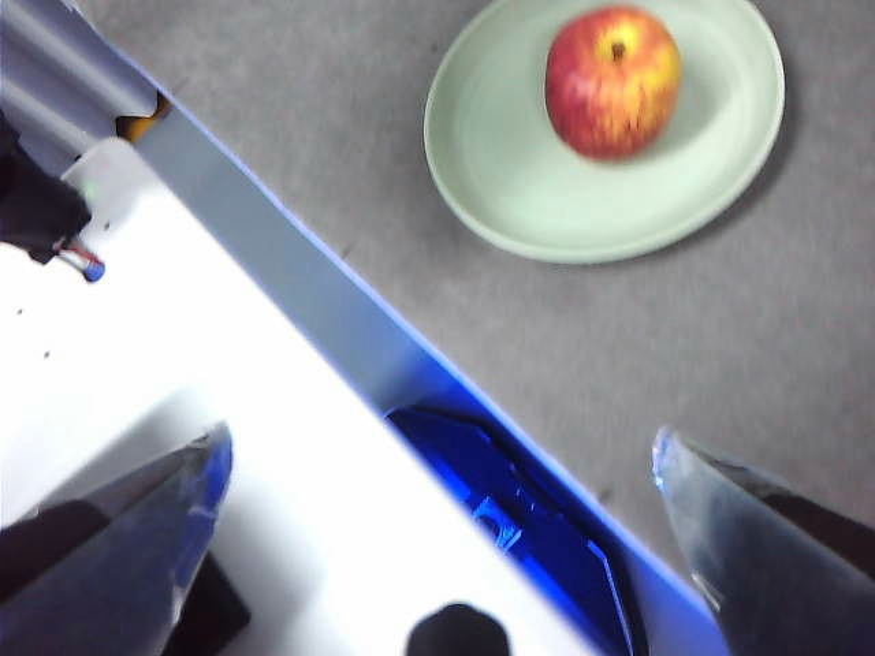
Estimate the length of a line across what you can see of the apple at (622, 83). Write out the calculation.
Physical size ≈ 6.6 cm
Edge pixels: (546, 83), (678, 83)
Size in pixels = 678 - 546 = 132 px
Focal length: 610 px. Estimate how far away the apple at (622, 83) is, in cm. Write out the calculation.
Depth = focal length · physical size / size in pixels = 610 · 6.6 / 132 = 30.5 cm
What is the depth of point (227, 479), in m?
0.128
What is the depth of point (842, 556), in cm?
8.3
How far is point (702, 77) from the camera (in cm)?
36.3
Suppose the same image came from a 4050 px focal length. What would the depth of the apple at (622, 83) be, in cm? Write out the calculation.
Depth = focal length · physical size / size in pixels = 4050 · 6.6 / 132 = 202.5 cm
